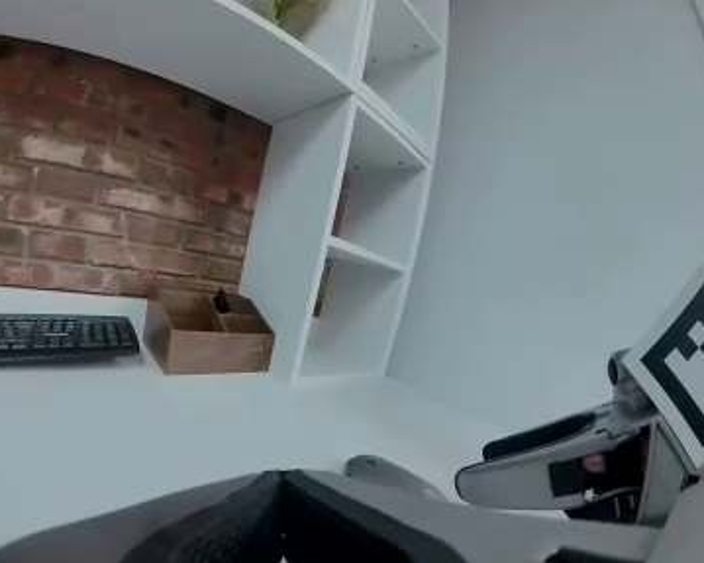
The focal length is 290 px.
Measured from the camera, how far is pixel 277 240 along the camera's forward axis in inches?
21.66

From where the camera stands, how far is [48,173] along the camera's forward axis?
0.352m

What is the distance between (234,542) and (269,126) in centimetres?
81.9

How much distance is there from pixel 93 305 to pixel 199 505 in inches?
21.03

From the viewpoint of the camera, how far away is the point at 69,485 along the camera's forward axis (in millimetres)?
122

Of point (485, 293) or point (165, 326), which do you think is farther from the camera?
point (485, 293)

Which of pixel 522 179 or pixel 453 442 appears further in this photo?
pixel 522 179

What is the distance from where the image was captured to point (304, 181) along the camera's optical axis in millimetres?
525

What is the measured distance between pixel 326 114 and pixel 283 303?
350 mm

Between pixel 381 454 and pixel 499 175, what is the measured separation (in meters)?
0.940

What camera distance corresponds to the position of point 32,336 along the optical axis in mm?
244

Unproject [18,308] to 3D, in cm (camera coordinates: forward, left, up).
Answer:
(29.2, 53.3, -2.3)

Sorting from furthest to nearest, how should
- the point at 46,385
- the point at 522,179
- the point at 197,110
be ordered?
1. the point at 522,179
2. the point at 197,110
3. the point at 46,385

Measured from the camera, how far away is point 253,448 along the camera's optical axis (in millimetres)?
268

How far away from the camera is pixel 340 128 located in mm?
489

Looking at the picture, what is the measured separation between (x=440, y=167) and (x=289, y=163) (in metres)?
0.698

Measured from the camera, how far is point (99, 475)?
14.6 centimetres

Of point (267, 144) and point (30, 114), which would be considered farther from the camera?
point (267, 144)

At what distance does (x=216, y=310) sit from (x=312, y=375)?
20.9 cm

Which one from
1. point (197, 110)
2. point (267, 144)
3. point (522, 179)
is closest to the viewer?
point (197, 110)

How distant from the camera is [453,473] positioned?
1.096 ft

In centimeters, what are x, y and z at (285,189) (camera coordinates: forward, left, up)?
(56.1, 12.3, 18.1)

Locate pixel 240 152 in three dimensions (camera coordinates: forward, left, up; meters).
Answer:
(0.654, 0.250, 0.316)
